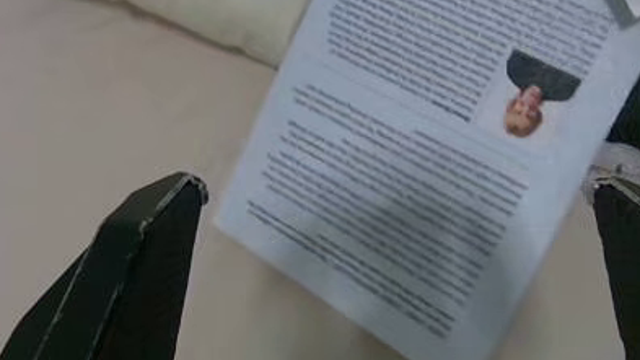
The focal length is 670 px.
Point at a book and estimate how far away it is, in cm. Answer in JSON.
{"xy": [468, 54], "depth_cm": 28.8}
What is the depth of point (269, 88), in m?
0.350
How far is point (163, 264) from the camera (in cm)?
9.2
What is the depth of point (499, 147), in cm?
28.1
